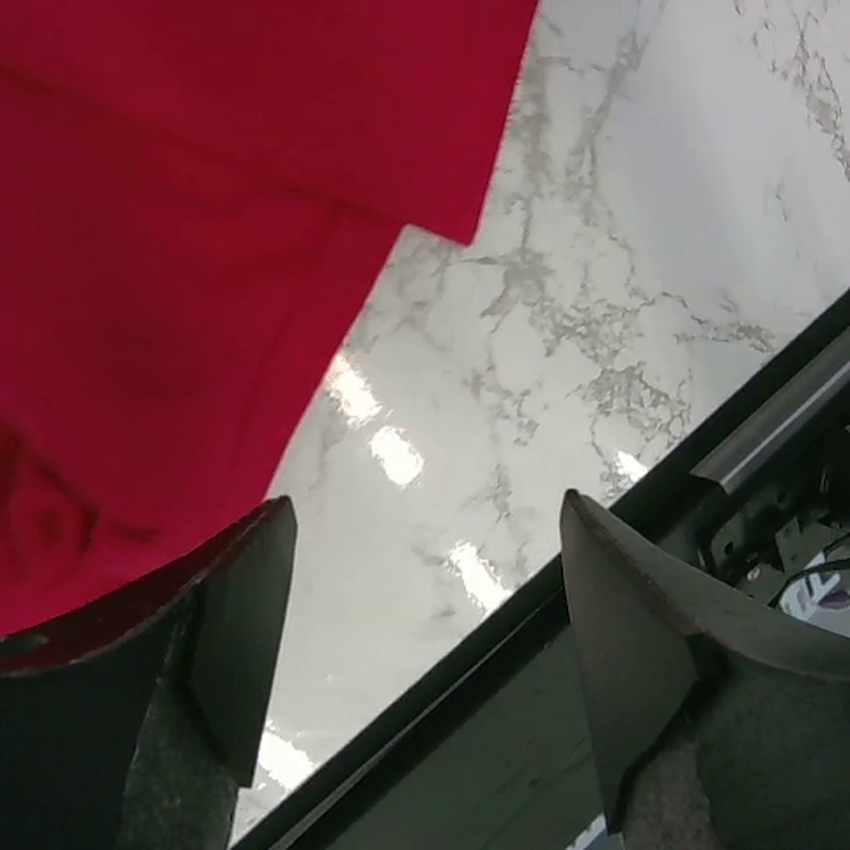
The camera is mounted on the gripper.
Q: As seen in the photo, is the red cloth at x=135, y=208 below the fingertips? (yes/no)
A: No.
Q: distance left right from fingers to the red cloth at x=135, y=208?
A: For the red cloth: 7.9 cm left.
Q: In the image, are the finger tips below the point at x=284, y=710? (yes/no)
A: No.
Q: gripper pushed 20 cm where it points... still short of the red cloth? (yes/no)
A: no
